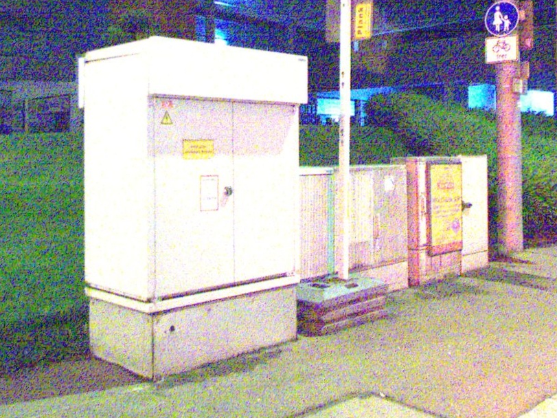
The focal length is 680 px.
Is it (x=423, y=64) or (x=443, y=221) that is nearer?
(x=443, y=221)

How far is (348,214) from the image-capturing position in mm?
5824

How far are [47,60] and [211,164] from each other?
5002cm

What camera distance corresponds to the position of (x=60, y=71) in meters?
50.8

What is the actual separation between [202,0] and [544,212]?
1619 inches

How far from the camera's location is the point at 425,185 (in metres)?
6.70

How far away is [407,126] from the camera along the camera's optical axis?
15.1 meters

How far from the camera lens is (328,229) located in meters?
5.61

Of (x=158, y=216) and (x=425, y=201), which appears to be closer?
(x=158, y=216)

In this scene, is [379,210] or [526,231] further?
[526,231]

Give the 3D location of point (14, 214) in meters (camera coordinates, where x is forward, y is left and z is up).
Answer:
(6.99, 2.76, -0.06)

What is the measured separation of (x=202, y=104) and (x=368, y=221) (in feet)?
7.99

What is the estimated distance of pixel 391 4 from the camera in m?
49.7

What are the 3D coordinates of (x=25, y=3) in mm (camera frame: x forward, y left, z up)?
(48504, 18887, 14721)

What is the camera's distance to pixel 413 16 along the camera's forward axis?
54.7 metres

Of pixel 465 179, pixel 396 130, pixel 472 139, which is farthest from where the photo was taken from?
pixel 396 130

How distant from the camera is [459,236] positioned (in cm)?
711

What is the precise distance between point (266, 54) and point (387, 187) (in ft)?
7.51

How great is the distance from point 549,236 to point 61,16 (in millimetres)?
48130

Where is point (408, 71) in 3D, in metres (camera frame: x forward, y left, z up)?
(47.55, -9.04, 9.18)

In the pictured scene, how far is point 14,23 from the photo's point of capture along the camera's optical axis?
2254 inches

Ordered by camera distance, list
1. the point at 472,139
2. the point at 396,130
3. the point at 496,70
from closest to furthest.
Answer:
the point at 472,139 < the point at 396,130 < the point at 496,70

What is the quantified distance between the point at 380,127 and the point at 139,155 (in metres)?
12.6
